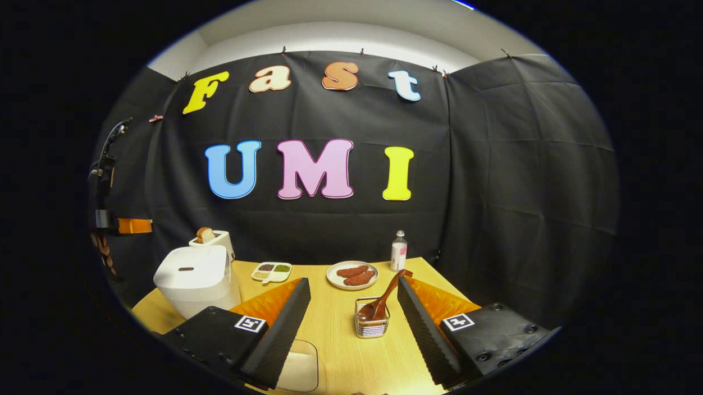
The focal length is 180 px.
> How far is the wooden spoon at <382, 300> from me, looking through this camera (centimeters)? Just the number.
35.2
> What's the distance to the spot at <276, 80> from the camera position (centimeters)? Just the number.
70.2
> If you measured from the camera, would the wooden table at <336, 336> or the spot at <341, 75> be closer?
wooden table at <336, 336>
